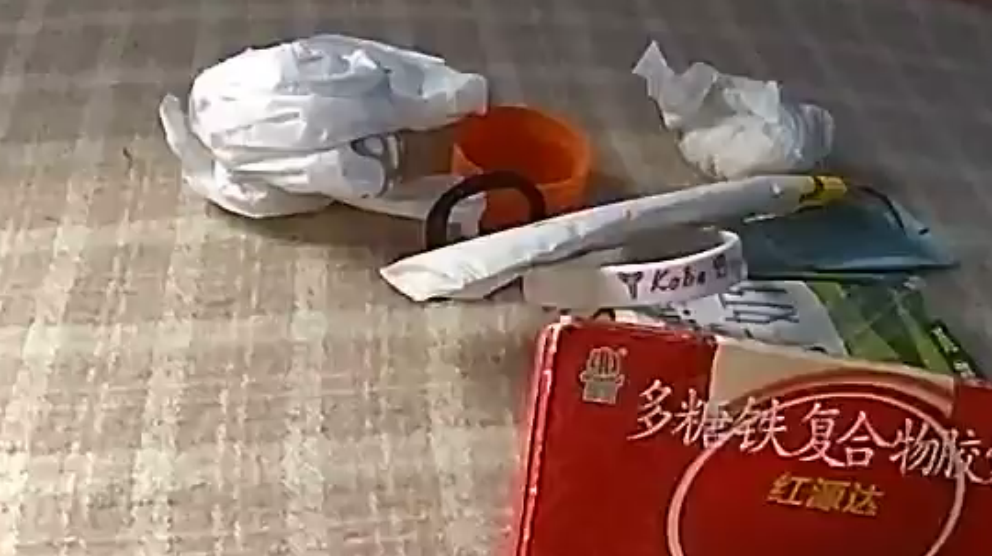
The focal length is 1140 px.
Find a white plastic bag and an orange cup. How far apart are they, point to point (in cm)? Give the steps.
White plastic bag: at (296, 127), depth ≈ 33.9 cm
Orange cup: at (531, 144), depth ≈ 40.4 cm
Difference in the image plane ≈ 8.2 cm
Depth difference = 40.4 - 33.9 = 6.5 cm
Total distance = √(difference in the image plane² + depth difference²) = √(8.2² + 6.5²) = 10.5 cm
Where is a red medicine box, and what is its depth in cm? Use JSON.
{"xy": [724, 507], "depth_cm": 25.2}
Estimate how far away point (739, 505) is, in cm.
25.2
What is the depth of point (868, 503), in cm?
24.9
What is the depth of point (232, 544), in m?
0.297
